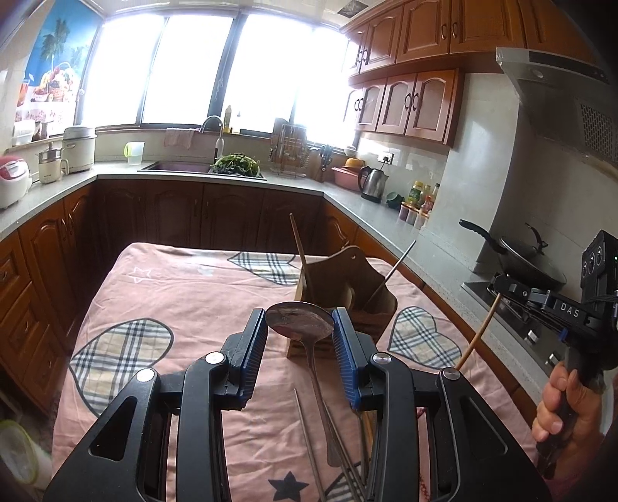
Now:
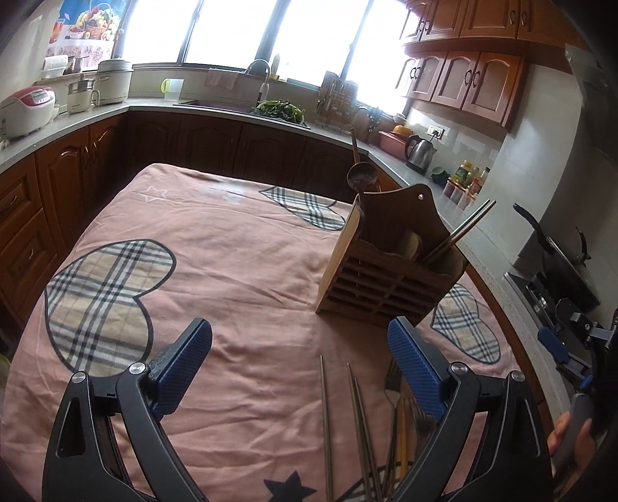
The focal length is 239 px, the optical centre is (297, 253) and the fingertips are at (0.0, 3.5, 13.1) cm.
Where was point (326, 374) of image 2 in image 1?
[301, 401]
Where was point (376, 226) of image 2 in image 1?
[323, 283]
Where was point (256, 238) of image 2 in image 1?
[231, 304]
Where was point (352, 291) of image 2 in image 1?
[312, 338]
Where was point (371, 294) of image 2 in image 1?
[326, 338]
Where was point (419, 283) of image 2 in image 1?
[362, 324]
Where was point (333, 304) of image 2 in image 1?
[299, 350]
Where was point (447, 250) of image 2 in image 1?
[381, 293]
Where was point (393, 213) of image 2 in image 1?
[333, 273]
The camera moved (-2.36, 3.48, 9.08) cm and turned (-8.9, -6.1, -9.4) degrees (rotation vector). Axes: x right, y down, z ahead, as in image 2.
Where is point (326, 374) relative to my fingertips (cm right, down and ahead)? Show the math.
In image 1: (301, 401)
Lens distortion: too large to triangulate
Estimated depth ≈ 22.7 cm
Right of the camera ≈ 3.1 cm
Down from the camera ≈ 12.8 cm
From the fingertips = (right, down, depth) − fingertips = (3.1, 12.8, 22.7) − (0.0, 3.5, 13.1) = (3.1, 9.3, 9.6) cm
Between the fingers? no
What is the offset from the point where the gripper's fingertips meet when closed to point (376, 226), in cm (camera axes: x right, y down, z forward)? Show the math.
In image 1: (323, 283)
Lens distortion: too large to triangulate
Estimated depth ≈ 27.4 cm
Right of the camera ≈ 9.5 cm
Down from the camera ≈ -3.3 cm
From the fingertips = (right, down, depth) − fingertips = (9.5, -3.3, 27.4) − (0.0, 3.5, 13.1) = (9.5, -6.8, 14.3) cm
Between the fingers? no
